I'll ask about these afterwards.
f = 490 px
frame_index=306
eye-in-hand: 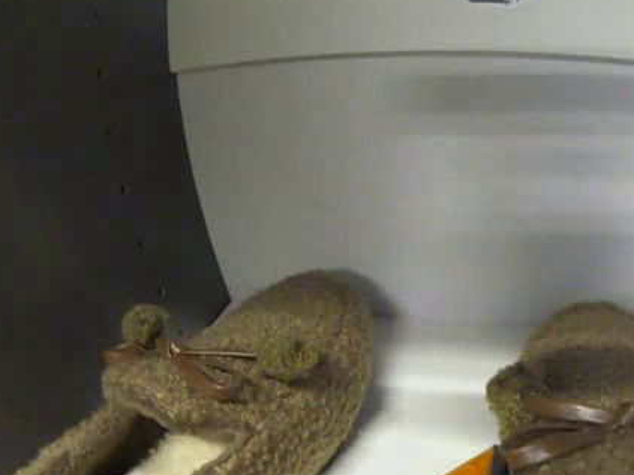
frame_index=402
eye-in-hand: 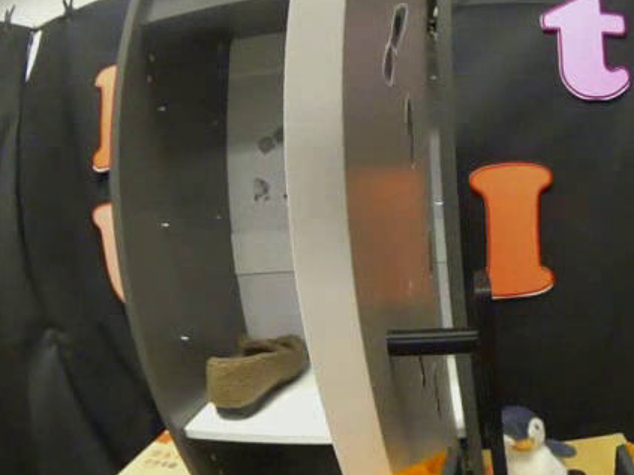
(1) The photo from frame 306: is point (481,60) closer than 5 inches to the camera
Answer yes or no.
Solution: no
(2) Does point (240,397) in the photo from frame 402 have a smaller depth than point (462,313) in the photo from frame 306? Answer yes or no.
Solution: no
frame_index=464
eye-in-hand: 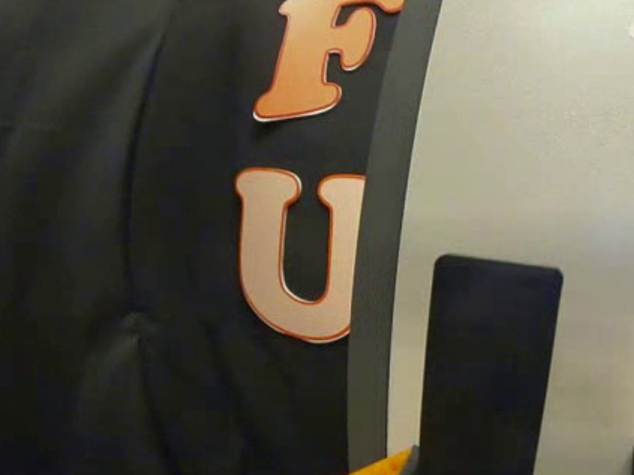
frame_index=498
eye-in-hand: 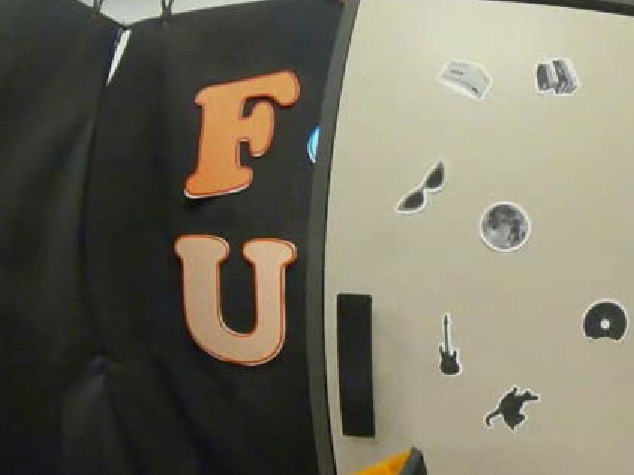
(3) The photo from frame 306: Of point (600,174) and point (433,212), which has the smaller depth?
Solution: point (600,174)
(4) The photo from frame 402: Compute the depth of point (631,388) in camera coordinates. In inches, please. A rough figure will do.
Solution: 32
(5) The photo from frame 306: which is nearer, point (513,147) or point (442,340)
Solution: point (513,147)
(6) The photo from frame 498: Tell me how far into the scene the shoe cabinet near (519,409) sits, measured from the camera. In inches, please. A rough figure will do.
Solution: 14
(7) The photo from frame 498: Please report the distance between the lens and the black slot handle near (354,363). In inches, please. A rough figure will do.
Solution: 15
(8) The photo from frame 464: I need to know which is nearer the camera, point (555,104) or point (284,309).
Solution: point (555,104)
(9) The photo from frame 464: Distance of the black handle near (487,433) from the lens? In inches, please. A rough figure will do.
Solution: 5
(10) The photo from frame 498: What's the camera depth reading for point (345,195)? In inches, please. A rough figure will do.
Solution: 16
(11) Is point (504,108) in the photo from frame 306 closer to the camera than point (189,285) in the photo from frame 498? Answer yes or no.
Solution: yes
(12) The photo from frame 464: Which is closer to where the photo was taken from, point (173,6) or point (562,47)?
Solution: point (562,47)
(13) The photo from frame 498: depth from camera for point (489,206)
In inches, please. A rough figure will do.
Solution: 15
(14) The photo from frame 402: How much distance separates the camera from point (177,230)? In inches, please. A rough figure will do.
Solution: 25
